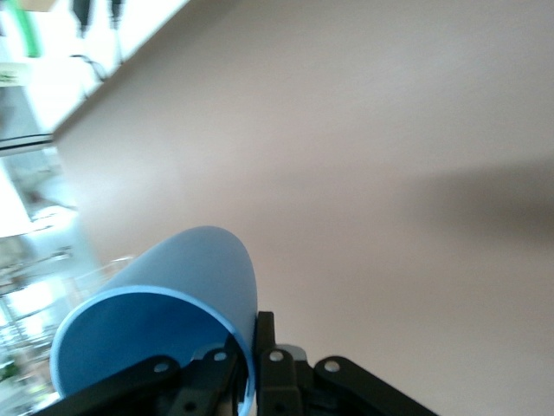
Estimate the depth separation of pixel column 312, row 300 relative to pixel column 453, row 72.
about 237 mm
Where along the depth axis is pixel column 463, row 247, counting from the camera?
about 363 mm
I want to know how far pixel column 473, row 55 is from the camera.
about 300 mm
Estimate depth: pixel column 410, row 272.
about 415 mm
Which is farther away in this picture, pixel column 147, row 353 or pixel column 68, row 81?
pixel column 68, row 81
